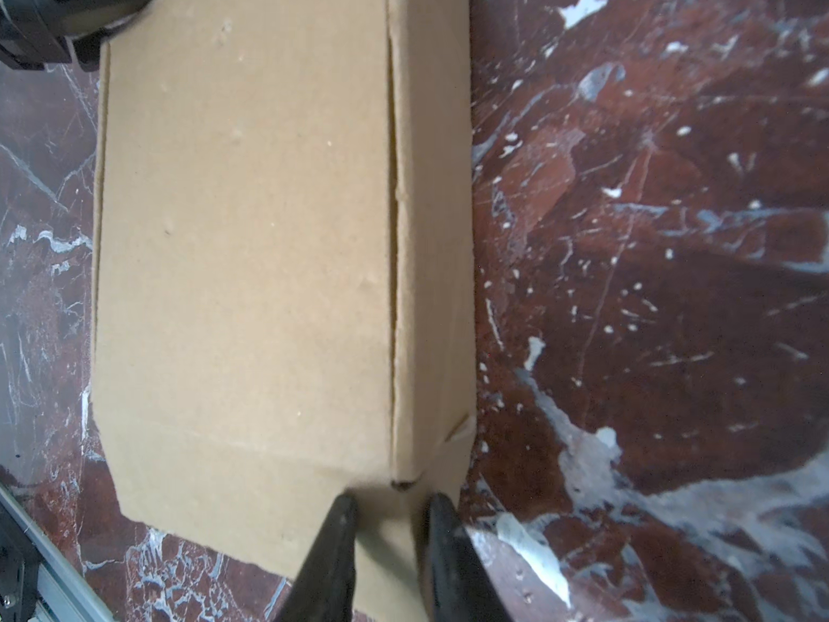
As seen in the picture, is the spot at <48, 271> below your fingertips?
no

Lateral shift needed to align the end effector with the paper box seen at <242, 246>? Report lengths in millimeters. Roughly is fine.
left 42 millimeters

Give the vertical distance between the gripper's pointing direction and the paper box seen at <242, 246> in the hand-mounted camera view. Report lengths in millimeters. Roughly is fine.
up 53 millimeters

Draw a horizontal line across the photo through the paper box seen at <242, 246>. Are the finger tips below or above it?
below

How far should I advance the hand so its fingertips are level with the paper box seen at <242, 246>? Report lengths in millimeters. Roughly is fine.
~43 millimeters

